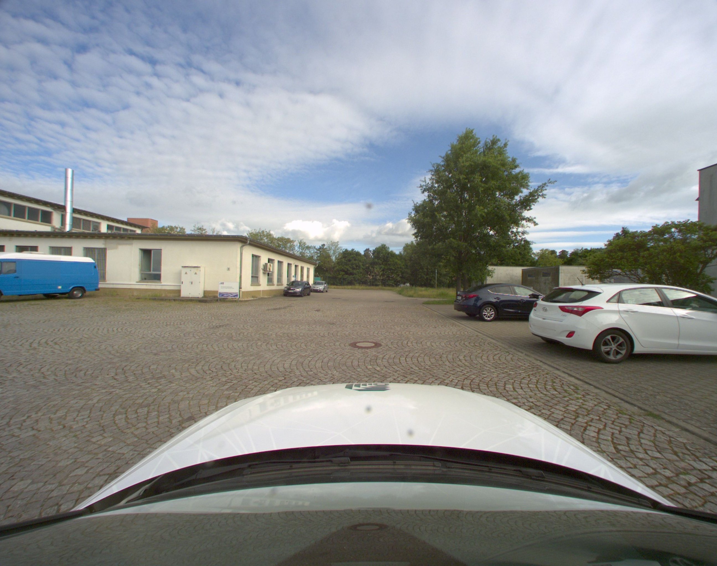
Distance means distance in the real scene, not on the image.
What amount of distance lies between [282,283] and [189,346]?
21.2 metres

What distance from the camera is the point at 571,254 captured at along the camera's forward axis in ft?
228

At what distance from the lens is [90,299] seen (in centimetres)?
1508

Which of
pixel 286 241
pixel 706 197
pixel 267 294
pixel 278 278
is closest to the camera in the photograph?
pixel 706 197

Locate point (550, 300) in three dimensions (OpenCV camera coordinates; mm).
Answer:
(4063, 414, 5821)

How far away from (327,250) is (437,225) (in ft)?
170

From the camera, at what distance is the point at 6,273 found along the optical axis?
12809 mm

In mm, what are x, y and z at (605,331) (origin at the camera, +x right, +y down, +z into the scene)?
(4480, 913, 4967)

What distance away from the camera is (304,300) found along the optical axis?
1989 cm

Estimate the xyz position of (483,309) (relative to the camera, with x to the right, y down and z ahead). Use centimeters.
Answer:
(453, 105, 1015)

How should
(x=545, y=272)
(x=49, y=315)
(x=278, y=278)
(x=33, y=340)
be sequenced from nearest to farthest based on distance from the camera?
(x=33, y=340)
(x=49, y=315)
(x=278, y=278)
(x=545, y=272)

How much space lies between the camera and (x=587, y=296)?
5.21m

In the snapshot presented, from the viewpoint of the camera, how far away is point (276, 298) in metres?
21.2

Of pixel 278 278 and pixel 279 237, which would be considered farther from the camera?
pixel 279 237

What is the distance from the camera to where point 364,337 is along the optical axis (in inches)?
285

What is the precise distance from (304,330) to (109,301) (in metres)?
13.9

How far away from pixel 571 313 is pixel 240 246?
1810 centimetres

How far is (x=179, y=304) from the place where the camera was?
14.6m

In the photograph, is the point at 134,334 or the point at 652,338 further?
the point at 134,334

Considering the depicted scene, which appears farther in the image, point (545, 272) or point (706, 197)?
point (545, 272)

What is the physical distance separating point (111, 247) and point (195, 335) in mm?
17376

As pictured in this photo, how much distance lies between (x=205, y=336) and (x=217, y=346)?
138 cm

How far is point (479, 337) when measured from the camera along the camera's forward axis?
7.29m
